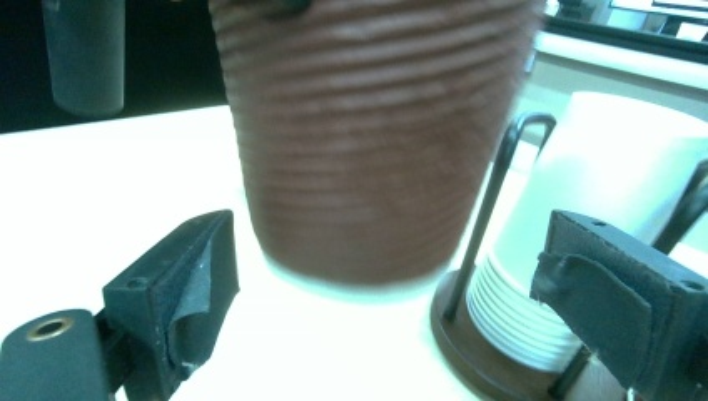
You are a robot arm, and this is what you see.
How far is the spot at <227, 142> from me, looking through this camera? Use a full sentence. Answer: Along the camera's viewing axis, the spot at <227, 142> is 402 millimetres out.
Need depth of the spot at <35, 171> from the camera. Use a full sentence. Answer: The camera is separated from the spot at <35, 171> by 303 millimetres.
Determine whether the spot at <655, 117> is positioned farther from the camera than the spot at <650, 341>. Answer: Yep
How far back from the lens is the spot at <593, 271>? Use a full sentence. Answer: Looking through the camera, the spot at <593, 271> is about 77 millimetres away.
Depth ordering question: the spot at <79, 169> in front of the spot at <249, 316> relative to the camera? Answer: Nope
Please determine how far apart the spot at <79, 169> and the spot at <593, 271> are. Use a full sentence. Answer: The 3D distance between the spot at <79, 169> and the spot at <593, 271> comes to 379 millimetres.
What is the distance between the spot at <249, 316> and the spot at <655, 117>, measured point to point? Use a full sentence. Answer: The direct distance between the spot at <249, 316> and the spot at <655, 117> works out to 220 millimetres.
